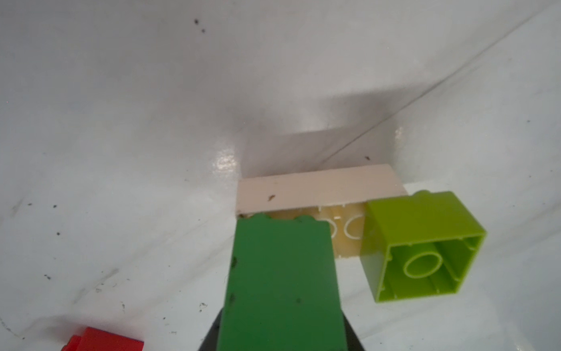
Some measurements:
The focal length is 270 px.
The camera depth at the spot at (103, 291) is 0.153 m.
From the lens, the spot at (478, 204) is about 0.135 m away.
From the lens, the spot at (301, 140) is about 0.106 m away.
The spot at (301, 140) and the spot at (103, 291) are 0.139 m apart.
A string stretched from the spot at (188, 49) to the spot at (445, 200) would measure 0.096 m.
The spot at (188, 49) sits 0.084 m from the camera.
